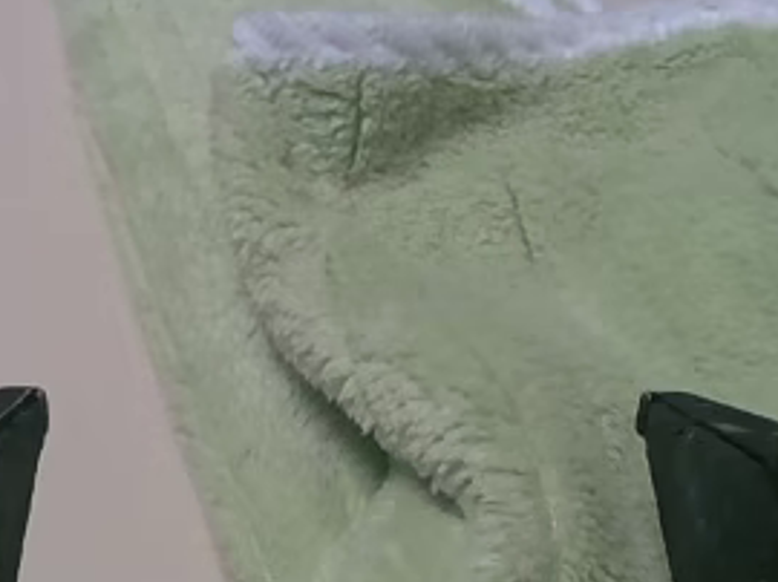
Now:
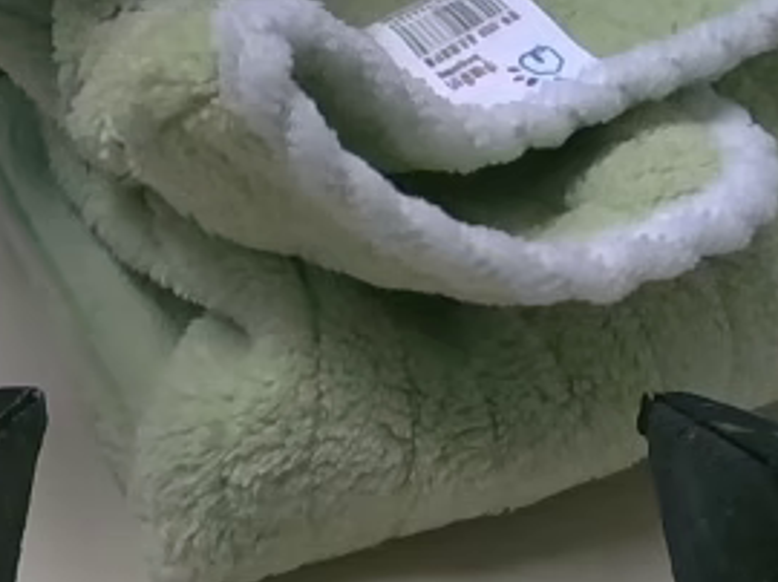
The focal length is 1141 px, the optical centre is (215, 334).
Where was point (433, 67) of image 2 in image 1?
moved
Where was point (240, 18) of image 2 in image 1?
moved
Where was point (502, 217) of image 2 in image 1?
moved
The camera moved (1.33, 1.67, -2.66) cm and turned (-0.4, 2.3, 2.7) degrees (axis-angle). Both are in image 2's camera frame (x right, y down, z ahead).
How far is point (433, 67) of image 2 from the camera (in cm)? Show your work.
Match in image 1: it moved, so can't triangulate
Depth by eye ≈ 16.6 cm
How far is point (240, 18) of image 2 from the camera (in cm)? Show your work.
Match in image 1: it moved, so can't triangulate
Depth by eye ≈ 14.2 cm
